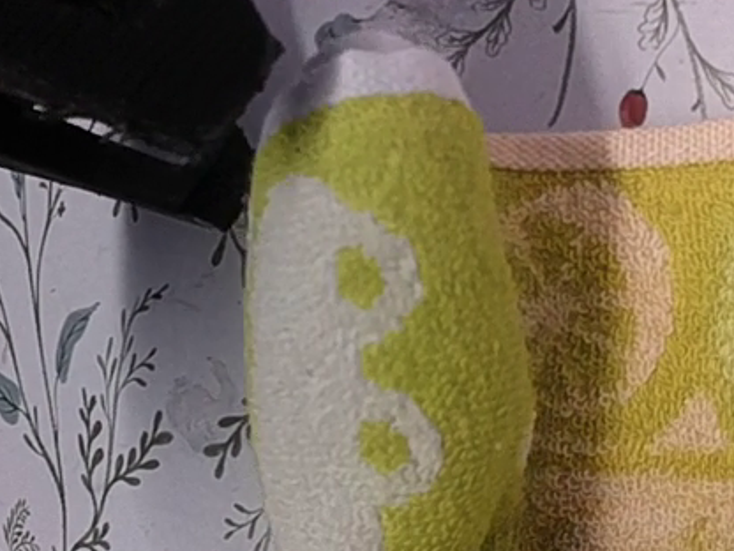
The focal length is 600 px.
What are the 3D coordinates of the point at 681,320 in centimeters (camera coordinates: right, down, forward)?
(5.2, 0.8, 9.0)

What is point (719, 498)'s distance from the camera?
0.082 meters

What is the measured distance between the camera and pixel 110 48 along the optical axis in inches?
2.39

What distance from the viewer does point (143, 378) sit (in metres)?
0.147

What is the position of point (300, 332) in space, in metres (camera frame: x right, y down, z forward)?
(-0.008, 0.007, 0.071)

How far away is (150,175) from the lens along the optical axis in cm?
11.6

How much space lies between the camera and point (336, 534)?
6.9 cm

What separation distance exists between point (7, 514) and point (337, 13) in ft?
0.619

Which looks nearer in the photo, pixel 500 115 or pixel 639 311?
pixel 639 311

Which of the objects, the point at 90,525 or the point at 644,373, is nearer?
the point at 644,373

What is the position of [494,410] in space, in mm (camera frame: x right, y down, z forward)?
(16, 17, 73)

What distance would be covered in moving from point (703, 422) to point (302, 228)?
2.77 inches

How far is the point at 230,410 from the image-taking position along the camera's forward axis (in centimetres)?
13.4

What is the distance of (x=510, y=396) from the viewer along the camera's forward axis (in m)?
0.075

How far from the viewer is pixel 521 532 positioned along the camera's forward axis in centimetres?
9.7

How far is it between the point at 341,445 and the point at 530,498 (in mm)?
46

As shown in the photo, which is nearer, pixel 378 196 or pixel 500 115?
pixel 378 196

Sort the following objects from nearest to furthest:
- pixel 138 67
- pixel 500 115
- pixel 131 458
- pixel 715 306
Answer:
pixel 138 67 < pixel 715 306 < pixel 500 115 < pixel 131 458

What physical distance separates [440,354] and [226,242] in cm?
8.3

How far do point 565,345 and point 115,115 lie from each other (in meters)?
0.078

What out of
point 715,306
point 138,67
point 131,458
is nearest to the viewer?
point 138,67

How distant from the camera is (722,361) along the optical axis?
0.280 feet

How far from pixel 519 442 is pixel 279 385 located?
0.108ft
